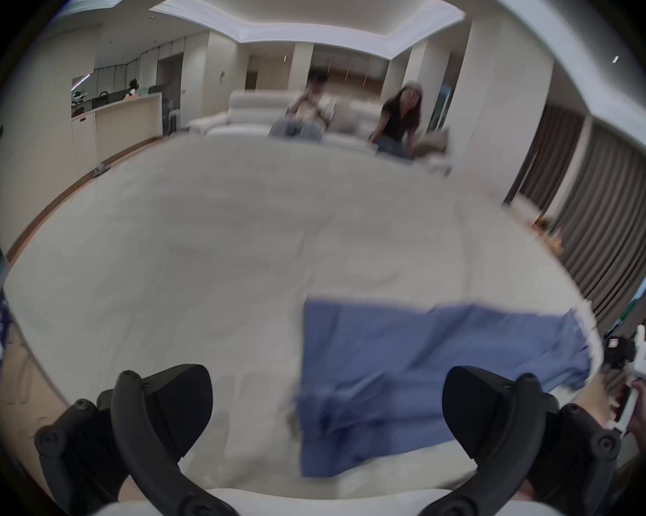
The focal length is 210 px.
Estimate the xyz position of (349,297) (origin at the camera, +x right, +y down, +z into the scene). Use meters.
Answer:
(0.032, 0.048, 0.248)

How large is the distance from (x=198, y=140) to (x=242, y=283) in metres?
0.958

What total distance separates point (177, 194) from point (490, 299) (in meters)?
0.659

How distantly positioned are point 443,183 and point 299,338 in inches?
42.83

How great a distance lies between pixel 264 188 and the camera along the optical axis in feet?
1.373

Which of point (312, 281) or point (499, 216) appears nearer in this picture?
point (312, 281)

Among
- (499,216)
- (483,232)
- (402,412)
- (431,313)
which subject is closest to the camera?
(402,412)

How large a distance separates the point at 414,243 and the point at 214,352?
364 millimetres

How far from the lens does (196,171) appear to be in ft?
1.499

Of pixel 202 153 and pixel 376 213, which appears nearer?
pixel 376 213

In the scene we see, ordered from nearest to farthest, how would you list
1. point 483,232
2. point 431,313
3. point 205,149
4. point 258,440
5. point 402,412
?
point 258,440 < point 402,412 < point 431,313 < point 483,232 < point 205,149

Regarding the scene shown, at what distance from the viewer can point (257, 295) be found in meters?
0.225

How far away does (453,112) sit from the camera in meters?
1.646

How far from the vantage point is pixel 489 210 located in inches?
31.60

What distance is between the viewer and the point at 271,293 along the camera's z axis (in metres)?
0.231

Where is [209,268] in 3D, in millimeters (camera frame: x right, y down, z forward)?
(-144, 12, 237)

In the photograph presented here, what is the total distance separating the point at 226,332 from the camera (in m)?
0.185

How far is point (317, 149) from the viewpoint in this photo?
79.2 centimetres

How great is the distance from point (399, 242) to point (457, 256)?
14.7 cm

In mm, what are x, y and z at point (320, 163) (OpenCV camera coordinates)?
(-10, -305, 625)

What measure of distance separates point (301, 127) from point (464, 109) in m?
1.676

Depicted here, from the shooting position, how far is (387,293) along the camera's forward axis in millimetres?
264

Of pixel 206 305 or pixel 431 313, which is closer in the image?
pixel 206 305
